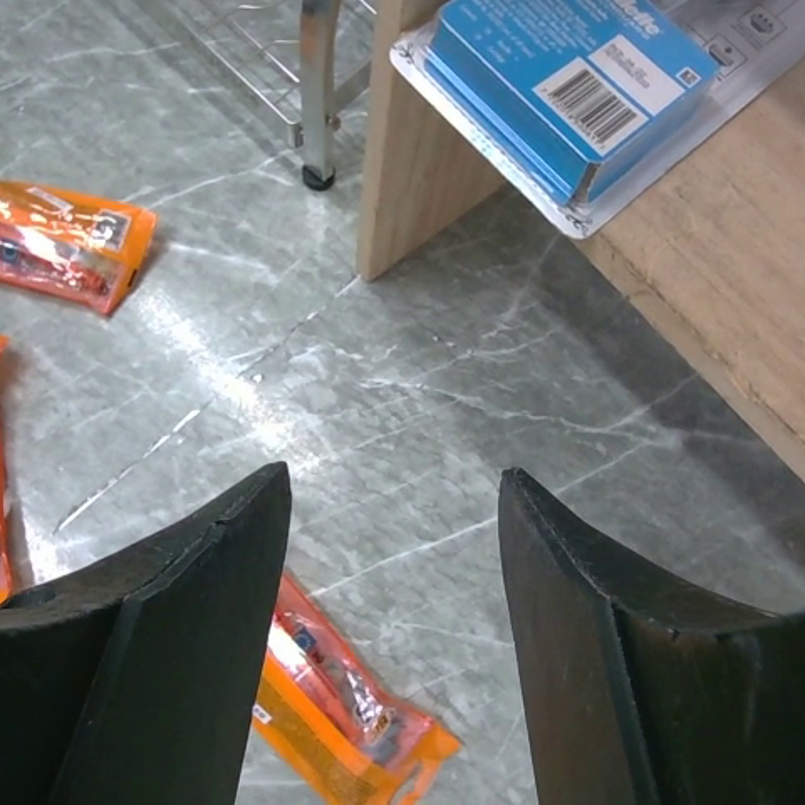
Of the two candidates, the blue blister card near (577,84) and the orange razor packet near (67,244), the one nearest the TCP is the blue blister card.
